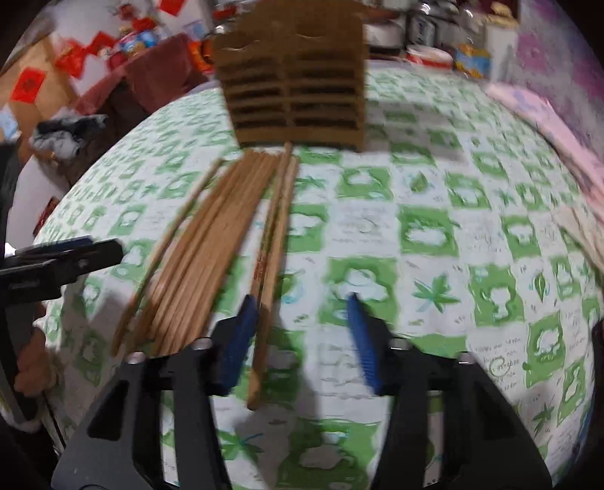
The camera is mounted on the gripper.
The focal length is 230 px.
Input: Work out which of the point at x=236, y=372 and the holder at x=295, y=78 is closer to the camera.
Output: the point at x=236, y=372
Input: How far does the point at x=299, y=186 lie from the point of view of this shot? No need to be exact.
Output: 19 centimeters
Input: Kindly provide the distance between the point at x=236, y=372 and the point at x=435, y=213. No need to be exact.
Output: 16 centimeters
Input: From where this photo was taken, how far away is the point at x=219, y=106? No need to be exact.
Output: 37 centimeters
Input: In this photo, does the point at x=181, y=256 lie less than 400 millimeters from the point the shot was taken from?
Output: yes
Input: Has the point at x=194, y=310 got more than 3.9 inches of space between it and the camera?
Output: yes
